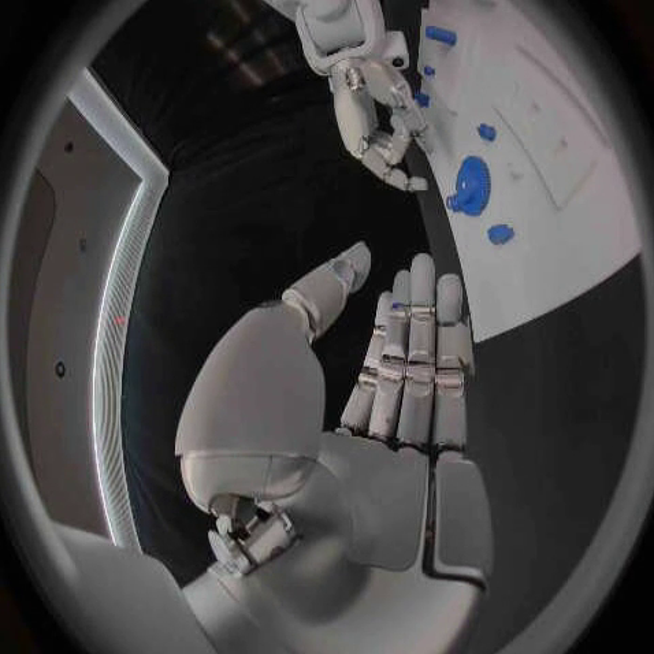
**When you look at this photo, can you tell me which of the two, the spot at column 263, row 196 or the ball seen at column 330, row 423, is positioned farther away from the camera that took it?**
Not in this picture.

**Locate a gear with one point.**
column 468, row 184

**Give the depth of the spot at column 241, row 152 relative to the camera. I need it in mm. No need to be exact. Write numbers in words.**
Nine hundred sixty-four millimetres.

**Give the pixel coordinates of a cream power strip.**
Not in frame.

**is the spot at column 260, row 136 further away than 500 millimetres from cam**
Yes.

